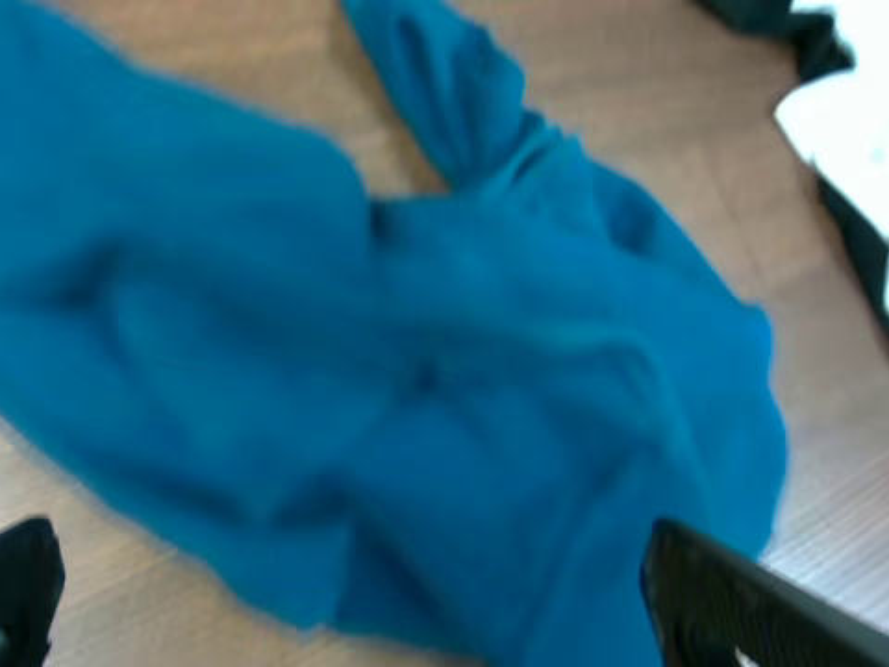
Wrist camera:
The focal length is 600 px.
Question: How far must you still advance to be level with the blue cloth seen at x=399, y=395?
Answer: 13.3 cm

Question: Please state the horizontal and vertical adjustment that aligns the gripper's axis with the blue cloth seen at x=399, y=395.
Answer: right by 1.7 cm, down by 5.5 cm

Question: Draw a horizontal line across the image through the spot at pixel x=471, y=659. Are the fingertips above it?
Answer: yes

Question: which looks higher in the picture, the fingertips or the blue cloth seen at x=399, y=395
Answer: the blue cloth seen at x=399, y=395

